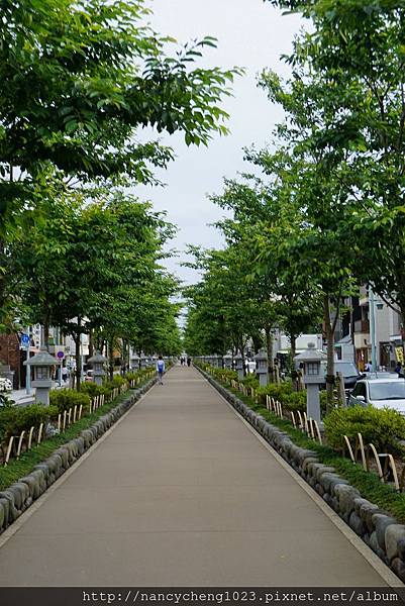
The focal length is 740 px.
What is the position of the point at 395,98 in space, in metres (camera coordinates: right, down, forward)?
(2.79, -2.96, 10.77)

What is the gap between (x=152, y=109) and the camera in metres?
7.03

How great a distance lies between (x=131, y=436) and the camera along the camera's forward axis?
58.2ft

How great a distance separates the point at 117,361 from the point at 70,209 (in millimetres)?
61006

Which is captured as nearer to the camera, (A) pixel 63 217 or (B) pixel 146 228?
(A) pixel 63 217

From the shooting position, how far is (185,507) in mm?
9344

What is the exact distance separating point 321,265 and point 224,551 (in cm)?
473

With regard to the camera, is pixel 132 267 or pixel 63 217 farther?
pixel 132 267

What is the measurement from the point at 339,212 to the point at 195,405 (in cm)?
1829

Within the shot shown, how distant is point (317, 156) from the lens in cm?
1372

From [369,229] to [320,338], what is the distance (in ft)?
102

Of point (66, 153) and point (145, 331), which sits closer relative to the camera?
point (66, 153)

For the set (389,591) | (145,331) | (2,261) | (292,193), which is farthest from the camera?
(145,331)

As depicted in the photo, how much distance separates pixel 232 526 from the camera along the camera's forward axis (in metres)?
8.23

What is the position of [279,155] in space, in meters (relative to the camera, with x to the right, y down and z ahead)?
(1.94, -3.74, 18.80)

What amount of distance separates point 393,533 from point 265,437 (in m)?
10.4

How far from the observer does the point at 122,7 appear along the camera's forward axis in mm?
8469

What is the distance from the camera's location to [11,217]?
7043mm

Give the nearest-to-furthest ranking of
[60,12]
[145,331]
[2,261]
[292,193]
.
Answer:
[60,12] → [2,261] → [292,193] → [145,331]

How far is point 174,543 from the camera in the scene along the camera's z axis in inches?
294

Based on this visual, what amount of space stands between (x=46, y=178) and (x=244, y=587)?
7.61m

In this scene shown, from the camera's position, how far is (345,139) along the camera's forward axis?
918 cm

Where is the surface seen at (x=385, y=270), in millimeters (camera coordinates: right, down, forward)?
(2442, -439, 9945)
